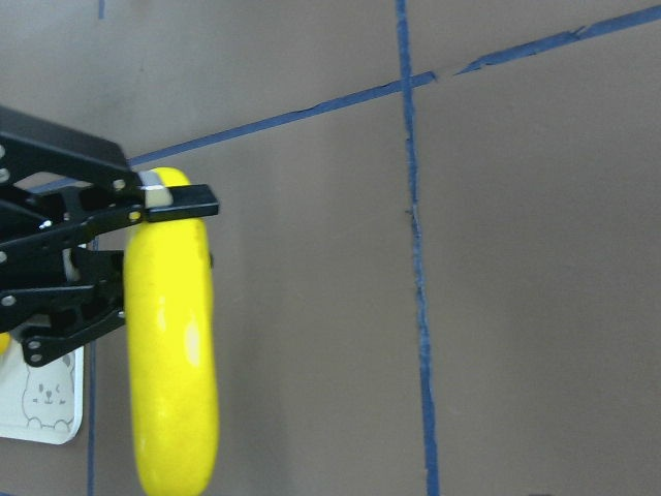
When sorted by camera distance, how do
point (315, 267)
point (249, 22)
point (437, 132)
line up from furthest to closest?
point (249, 22)
point (315, 267)
point (437, 132)

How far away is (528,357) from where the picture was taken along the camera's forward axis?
33.9cm

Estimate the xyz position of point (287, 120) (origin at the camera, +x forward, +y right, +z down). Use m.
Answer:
(0.457, -0.042, -0.121)

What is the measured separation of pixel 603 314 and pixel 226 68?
0.415m

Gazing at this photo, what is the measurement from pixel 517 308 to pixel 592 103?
0.153 metres

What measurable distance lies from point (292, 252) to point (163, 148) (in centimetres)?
21.3

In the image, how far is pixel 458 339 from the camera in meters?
0.363

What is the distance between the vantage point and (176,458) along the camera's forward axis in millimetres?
226

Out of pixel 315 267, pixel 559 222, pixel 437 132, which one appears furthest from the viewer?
pixel 315 267

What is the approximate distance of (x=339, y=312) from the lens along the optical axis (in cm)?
41.2

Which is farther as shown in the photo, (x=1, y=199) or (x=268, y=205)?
(x=268, y=205)

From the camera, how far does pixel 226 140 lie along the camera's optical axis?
0.491 metres

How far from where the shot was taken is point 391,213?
0.398 m

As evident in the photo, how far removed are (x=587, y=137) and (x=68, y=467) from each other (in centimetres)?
63.3

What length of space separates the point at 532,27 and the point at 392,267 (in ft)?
0.692

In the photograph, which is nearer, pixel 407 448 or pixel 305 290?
pixel 407 448

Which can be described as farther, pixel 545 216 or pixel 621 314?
pixel 545 216

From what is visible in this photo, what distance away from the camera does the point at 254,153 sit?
473 millimetres

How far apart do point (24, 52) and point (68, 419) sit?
0.525 metres

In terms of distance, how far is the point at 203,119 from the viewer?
0.509 metres

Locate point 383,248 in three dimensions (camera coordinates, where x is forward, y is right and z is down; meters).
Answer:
(0.398, 0.043, 0.002)

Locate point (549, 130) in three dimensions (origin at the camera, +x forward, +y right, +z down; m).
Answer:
(0.346, 0.158, -0.084)

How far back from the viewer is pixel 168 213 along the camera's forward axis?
23.8cm
